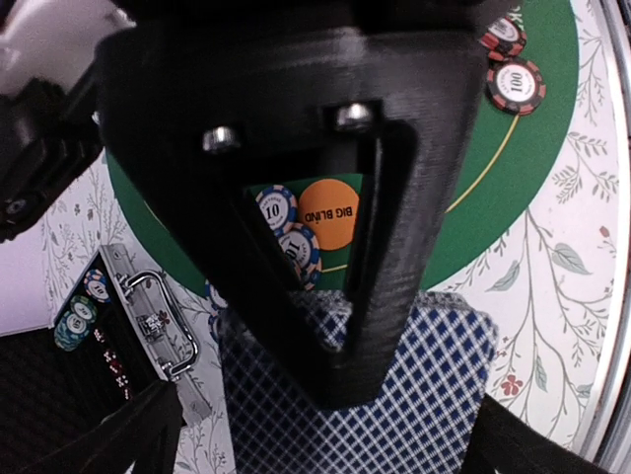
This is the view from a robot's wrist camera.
### How far are the spot at pixel column 559, row 178 and the spot at pixel column 131, row 435 from each other, in inches? No need to be exact. Format: JSON
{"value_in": 10}

### how far between the spot at pixel column 134, row 380 and the spot at pixel column 344, row 313
[inches] No need to be exact. Format: JSON
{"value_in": 14}

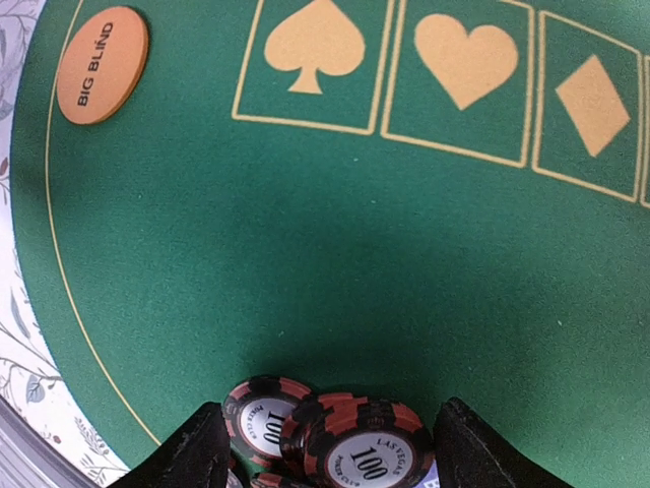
### How far are the spot at pixel column 127, row 310 and the spot at pixel column 443, row 324 from each other, in inches? No need to be exact. Format: JSON
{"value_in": 4}

### how far between the spot at pixel column 154, row 282 and the spot at pixel column 309, row 128
[inches] No need to be exact. Format: JSON
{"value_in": 3}

